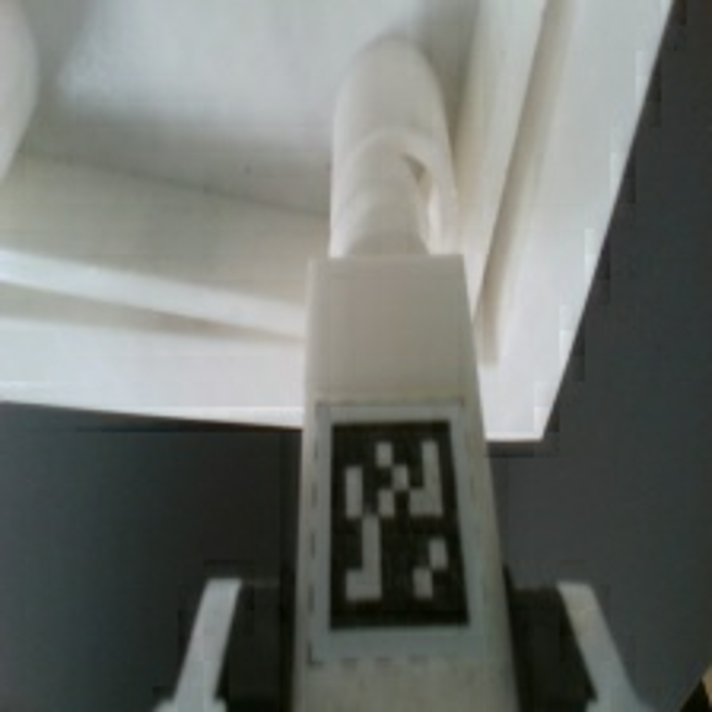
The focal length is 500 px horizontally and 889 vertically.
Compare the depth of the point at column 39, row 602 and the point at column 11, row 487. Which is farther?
The point at column 39, row 602 sits farther back.
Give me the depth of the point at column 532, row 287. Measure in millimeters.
The camera is 141 millimeters from the point at column 532, row 287.
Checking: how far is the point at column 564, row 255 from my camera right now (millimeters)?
Maybe 136 millimeters.
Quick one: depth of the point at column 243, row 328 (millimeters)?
I'd estimate 151 millimeters.
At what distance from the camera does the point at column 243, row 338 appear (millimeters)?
Roughly 152 millimeters.
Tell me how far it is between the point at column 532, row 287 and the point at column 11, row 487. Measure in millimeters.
The distance is about 218 millimeters.
